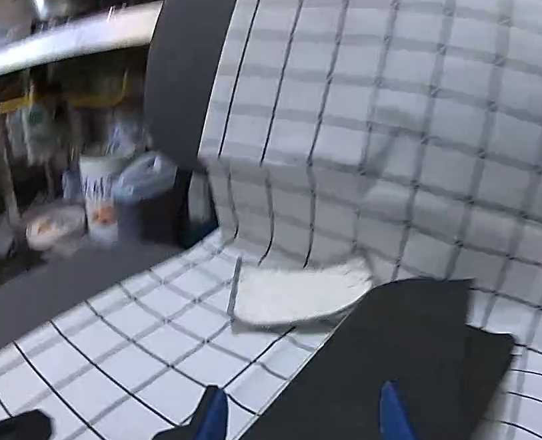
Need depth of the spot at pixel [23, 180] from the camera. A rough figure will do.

~1451 millimetres

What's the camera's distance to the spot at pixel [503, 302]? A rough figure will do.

~316 millimetres

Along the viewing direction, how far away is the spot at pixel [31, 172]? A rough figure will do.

~1480 millimetres

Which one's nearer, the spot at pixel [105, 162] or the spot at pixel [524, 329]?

The spot at pixel [524, 329]

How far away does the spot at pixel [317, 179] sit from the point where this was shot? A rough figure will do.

~362 millimetres

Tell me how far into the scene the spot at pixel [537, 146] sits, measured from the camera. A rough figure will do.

~264 millimetres

